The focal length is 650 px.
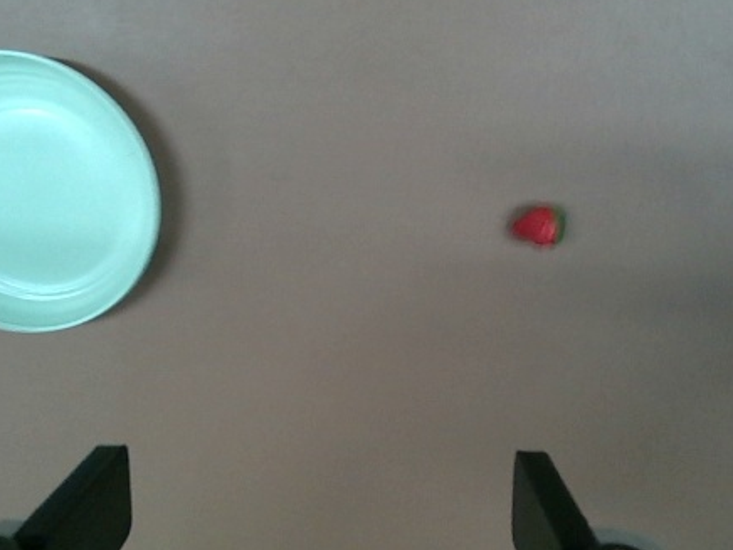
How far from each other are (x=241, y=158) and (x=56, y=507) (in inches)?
14.25

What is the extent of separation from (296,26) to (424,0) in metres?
0.088

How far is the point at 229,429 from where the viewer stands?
0.523m

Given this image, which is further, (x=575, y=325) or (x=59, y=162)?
(x=575, y=325)

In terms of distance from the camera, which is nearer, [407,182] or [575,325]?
[407,182]

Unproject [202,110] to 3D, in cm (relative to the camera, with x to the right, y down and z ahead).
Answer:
(-11.5, -11.6, 45.0)

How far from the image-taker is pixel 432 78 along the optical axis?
0.444 m

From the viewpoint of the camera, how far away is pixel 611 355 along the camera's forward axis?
0.505 m

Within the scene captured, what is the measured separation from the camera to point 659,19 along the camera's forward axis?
43.3 cm

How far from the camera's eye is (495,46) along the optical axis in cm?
43.8

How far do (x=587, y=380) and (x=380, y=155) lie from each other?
238 millimetres

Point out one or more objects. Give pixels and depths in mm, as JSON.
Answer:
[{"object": "strawberry", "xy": [538, 224], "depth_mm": 452}, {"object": "plate", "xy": [12, 192], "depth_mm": 464}]

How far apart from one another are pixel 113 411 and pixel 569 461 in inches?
14.39

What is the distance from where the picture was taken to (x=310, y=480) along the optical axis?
536 mm

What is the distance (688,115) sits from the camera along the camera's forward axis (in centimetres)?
45.3

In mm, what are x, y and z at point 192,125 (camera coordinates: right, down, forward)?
(-122, -106, 453)

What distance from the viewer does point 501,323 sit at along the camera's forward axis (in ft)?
1.631

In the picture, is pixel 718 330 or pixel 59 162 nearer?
pixel 59 162
